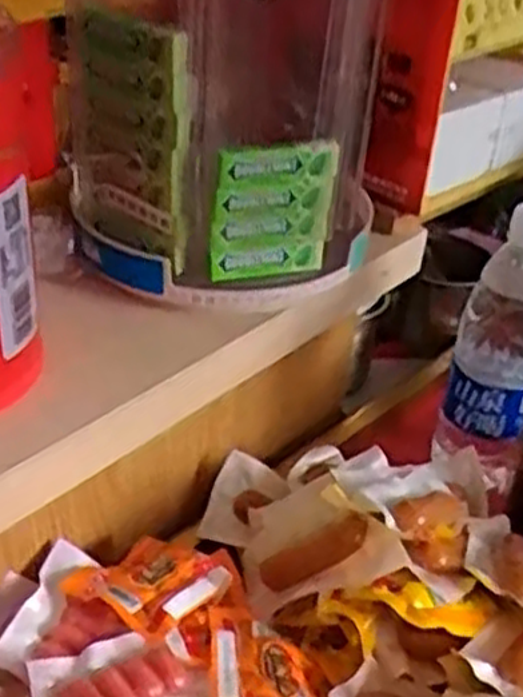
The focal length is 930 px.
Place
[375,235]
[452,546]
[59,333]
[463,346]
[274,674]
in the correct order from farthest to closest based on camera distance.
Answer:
[375,235], [463,346], [59,333], [452,546], [274,674]

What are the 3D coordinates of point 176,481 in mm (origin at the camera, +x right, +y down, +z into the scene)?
(-55, 86, 599)

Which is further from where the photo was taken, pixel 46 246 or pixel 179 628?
pixel 46 246

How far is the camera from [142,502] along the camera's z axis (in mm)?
575

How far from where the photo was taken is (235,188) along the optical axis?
22.18 inches

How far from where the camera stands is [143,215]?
59.9 centimetres

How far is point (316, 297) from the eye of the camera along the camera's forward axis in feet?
2.056

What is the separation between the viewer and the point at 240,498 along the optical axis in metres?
0.607

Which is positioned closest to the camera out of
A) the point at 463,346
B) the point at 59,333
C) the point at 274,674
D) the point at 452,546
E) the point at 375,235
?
the point at 274,674

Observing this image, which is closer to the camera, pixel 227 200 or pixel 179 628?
pixel 179 628

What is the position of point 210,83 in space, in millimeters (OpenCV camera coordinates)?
(-30, -152, 548)

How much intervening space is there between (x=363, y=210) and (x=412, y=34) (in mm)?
133

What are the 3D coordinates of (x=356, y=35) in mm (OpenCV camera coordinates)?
(55, -182, 563)

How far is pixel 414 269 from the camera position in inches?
29.55

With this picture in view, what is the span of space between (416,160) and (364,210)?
0.081m

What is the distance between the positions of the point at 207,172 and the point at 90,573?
0.820 feet

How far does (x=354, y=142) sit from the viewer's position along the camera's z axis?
1.974ft

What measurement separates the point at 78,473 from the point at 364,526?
0.526ft

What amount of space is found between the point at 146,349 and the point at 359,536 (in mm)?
170

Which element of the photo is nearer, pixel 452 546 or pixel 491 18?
pixel 452 546

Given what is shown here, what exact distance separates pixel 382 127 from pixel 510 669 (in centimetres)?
39.8

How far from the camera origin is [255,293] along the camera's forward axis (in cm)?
60.0

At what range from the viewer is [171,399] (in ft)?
1.811
